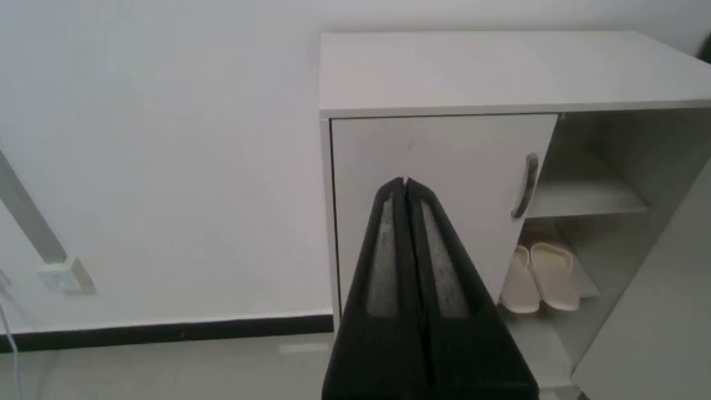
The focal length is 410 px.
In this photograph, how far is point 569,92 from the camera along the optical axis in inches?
15.24

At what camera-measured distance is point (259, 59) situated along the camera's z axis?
58.5cm

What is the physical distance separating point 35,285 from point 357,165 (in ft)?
2.61

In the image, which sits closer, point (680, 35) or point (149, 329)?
point (680, 35)

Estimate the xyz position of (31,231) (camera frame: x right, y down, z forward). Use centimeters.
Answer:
(-56.0, 5.5, 72.1)

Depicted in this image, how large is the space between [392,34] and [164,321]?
77.3cm

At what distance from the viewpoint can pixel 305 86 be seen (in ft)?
2.01

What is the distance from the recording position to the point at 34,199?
0.70m

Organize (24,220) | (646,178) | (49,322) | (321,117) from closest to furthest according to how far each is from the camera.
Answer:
(321,117) < (646,178) < (24,220) < (49,322)

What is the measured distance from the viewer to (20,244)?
2.481 ft

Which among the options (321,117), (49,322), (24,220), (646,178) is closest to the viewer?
(321,117)

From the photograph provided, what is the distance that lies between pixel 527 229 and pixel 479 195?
0.41 m

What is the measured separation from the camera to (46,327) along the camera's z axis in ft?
2.95

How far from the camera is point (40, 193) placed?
2.275ft

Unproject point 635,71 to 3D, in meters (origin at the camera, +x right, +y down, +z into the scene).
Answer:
(0.309, -0.142, 0.438)

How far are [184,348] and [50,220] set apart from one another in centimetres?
39.9

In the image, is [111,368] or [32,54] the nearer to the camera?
[32,54]

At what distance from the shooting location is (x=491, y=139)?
39.3cm

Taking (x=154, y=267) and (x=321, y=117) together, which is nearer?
(x=321, y=117)

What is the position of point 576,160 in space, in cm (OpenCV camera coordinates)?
(36.5, -6.5, 66.1)

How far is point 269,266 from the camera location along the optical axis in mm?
834

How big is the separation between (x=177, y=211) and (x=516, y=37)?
61.4cm

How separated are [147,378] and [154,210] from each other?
0.42m
